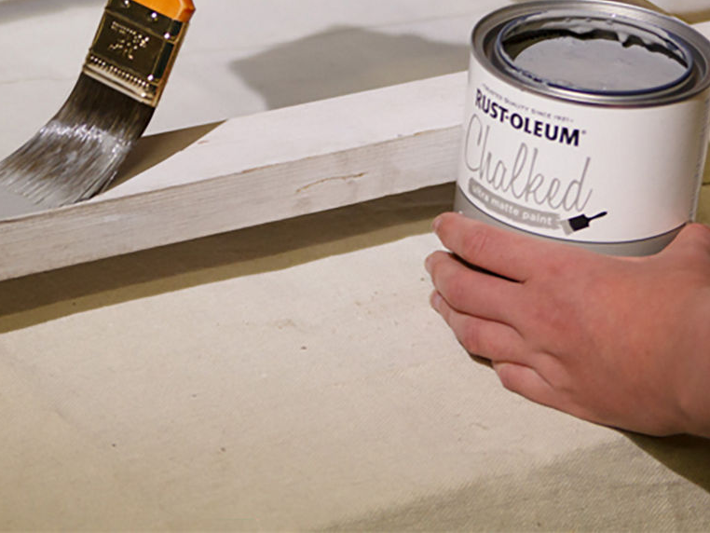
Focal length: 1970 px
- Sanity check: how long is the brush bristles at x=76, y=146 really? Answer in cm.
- 6.5 centimetres
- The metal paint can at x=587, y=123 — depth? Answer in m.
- 0.780 metres
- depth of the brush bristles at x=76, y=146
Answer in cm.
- 86.2 centimetres
